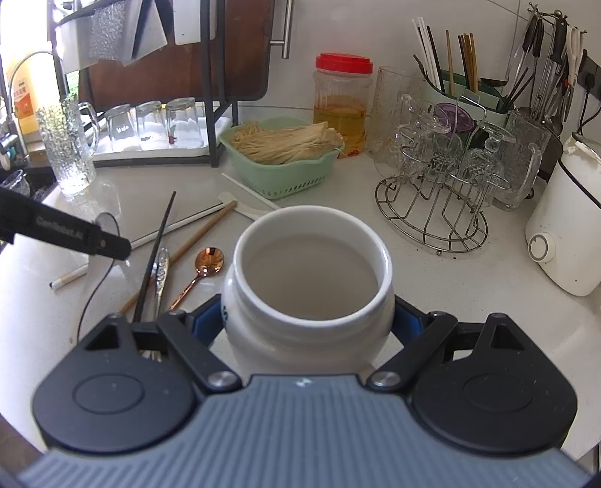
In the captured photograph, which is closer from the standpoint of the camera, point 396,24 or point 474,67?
point 474,67

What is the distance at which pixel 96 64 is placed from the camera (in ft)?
1.066

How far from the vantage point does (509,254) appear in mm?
297

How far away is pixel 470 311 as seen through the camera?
23.3cm

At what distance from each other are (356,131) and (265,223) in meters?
0.361

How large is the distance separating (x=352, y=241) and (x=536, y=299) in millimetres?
294

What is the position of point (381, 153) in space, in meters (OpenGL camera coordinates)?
(0.129, 0.129, -0.441)

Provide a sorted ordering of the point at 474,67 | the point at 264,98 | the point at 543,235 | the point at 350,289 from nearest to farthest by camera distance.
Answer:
the point at 350,289, the point at 543,235, the point at 474,67, the point at 264,98

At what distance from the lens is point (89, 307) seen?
0.665ft

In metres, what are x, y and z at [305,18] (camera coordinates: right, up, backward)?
(0.001, 0.359, -0.369)

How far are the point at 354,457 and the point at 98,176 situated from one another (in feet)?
1.673

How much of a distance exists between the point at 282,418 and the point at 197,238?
0.262 meters

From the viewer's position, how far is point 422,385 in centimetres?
5.0

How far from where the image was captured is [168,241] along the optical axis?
278 mm

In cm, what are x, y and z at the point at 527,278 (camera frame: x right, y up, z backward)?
(28.3, -6.1, -26.5)

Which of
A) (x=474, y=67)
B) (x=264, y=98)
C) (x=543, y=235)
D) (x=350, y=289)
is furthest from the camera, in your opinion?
(x=264, y=98)

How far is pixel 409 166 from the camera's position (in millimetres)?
340

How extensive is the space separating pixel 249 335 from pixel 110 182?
0.409 m

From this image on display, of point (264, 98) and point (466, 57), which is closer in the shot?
point (466, 57)

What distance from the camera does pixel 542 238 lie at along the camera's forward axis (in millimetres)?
259

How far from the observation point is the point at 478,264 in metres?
0.282

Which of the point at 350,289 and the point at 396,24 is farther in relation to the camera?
the point at 396,24

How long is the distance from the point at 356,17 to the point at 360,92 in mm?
151
